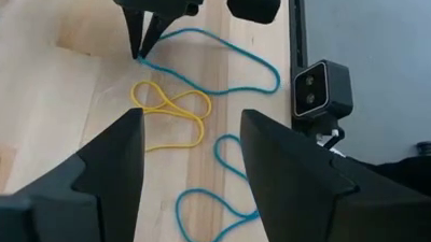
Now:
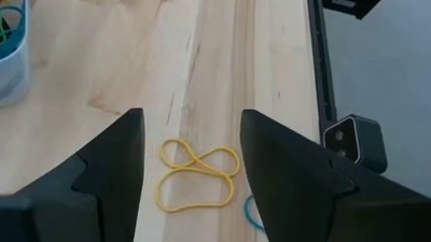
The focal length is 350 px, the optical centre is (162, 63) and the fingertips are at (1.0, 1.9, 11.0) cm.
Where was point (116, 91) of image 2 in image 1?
[87, 31]
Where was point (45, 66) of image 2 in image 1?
[9, 3]
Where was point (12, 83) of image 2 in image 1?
out of view
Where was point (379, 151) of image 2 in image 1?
[347, 94]
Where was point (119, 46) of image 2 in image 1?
out of view
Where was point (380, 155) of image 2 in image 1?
[347, 98]
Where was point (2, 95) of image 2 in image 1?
out of view
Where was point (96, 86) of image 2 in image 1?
[65, 26]
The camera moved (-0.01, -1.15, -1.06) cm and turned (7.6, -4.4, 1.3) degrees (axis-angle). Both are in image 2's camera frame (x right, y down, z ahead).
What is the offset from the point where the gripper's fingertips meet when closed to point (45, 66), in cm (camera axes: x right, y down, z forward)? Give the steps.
Same point in image 1: (9, 3)
Lens distortion: small
Corrected for the turn = (9, 3) rotated by (-7.6, 4.4, -1.3) degrees = (41, 54)
Parallax in y = 54 - 66 = -12 px
Pixels from centre = 54 - 63 = -9 px
Depth = (focal length * move down - pixels from centre * move ahead) / parallax = (350 * (-1.15) - (-9) * (-1.06)) / (-12) = (-402.5 - 9.54) / (-12) = -412.04 / (-12) = 34.3 cm
Right of the camera = (x - centre x) * depth / focal length = (45 - 162) * 34.3 / 350 = -11.5 cm
Down from the camera = (y - centre y) * depth / focal length = (66 - 63) * 34.3 / 350 = 0.3 cm
From the fingertips = (right, down, depth) - fingertips = (-11.5, 0.3, 34.3) - (1.0, 1.9, 11.0) = (-12.5, -1.6, 23.3) cm
Between the fingers? no
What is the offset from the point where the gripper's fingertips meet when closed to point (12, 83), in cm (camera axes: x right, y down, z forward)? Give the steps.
Same point in image 1: out of view, so can't triangulate
Depth ≈ 29.6 cm
Right of the camera = (x - centre x) * depth / focal length = (12 - 162) * 29.6 / 350 = -12.7 cm
Down from the camera = (y - centre y) * depth / focal length = (83 - 63) * 29.6 / 350 = 1.7 cm
From the fingertips = (right, down, depth) - fingertips = (-12.7, 1.7, 29.6) - (1.0, 1.9, 11.0) = (-13.7, -0.2, 18.6) cm
Between the fingers? no
